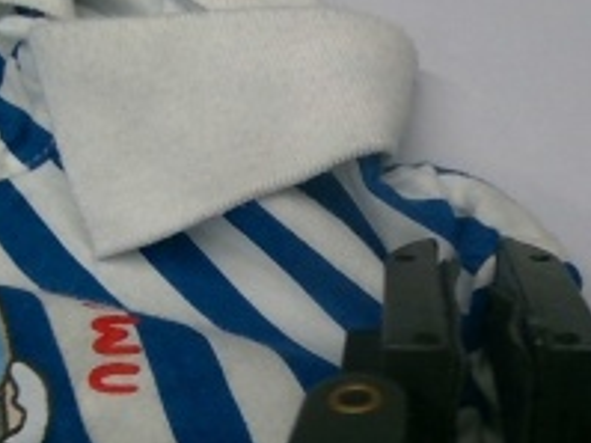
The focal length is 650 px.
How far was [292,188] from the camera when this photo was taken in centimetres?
11.2

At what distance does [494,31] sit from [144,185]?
0.097 metres

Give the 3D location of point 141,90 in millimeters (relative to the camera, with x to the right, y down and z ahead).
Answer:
(-24, -21, 112)

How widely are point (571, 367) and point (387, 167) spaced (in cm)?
6.1

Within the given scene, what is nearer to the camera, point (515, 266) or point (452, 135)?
point (515, 266)

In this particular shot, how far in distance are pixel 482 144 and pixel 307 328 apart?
0.065 meters

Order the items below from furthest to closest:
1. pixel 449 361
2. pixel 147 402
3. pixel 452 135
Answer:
1. pixel 452 135
2. pixel 147 402
3. pixel 449 361

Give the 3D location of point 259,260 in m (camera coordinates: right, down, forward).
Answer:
(-0.005, 0.006, 0.107)

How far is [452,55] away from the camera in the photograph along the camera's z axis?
15.4 centimetres

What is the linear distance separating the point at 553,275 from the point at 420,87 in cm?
7.6

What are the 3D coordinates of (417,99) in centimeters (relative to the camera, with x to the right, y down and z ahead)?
(2.8, -2.8, 14.8)

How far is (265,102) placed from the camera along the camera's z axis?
0.107 meters

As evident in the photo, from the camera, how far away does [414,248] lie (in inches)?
3.86

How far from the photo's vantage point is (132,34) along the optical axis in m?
0.113

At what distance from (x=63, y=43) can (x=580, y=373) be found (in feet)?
0.309

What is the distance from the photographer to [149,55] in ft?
0.368

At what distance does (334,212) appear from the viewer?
0.111m

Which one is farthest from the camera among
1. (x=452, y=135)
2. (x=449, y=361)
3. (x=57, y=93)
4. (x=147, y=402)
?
(x=452, y=135)

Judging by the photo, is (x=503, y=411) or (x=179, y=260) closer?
(x=503, y=411)

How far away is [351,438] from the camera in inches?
2.41

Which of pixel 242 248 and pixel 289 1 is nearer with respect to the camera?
pixel 242 248

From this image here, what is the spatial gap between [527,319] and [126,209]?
0.065 meters

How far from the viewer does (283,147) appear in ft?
0.344
